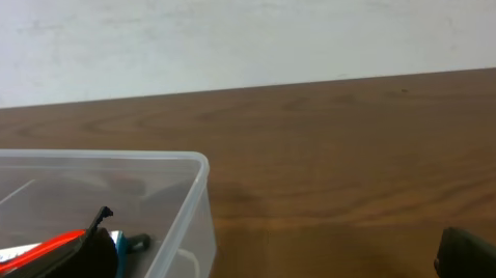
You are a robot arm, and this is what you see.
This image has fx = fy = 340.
Query: How far to go forward till I'm level with the container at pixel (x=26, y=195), in mm?
Result: 207 millimeters
Query: With respect to the gripper, is the container located on the left or on the right?
Result: left
